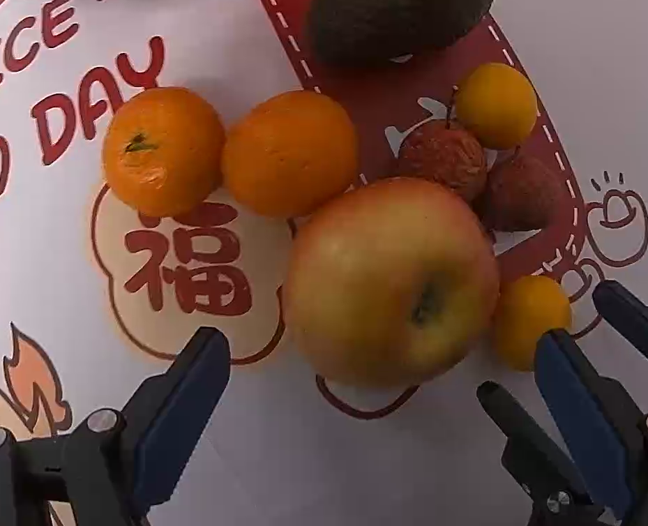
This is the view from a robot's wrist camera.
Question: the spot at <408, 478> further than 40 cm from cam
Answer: No.

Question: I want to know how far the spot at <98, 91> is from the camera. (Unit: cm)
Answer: 16 cm.

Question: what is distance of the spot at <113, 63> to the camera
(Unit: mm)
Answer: 156 mm.

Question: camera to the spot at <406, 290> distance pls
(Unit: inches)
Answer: 4 in.

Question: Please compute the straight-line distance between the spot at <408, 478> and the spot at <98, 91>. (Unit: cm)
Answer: 21 cm.

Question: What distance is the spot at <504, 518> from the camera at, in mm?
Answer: 161 mm.

